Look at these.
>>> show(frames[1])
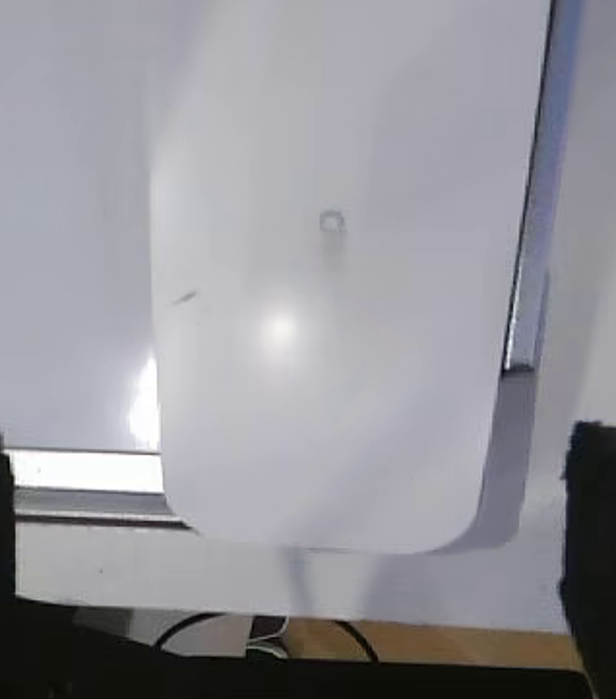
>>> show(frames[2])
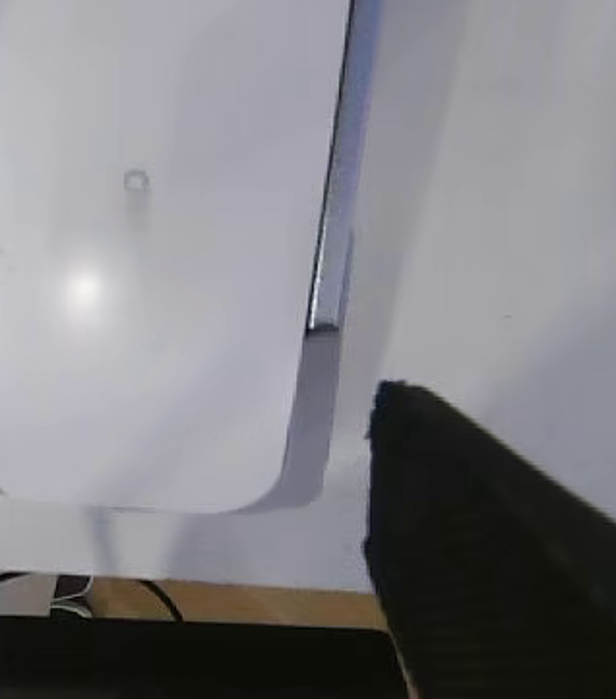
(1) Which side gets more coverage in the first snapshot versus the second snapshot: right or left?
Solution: left
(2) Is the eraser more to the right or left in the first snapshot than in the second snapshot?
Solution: right
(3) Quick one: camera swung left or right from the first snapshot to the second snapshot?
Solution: right
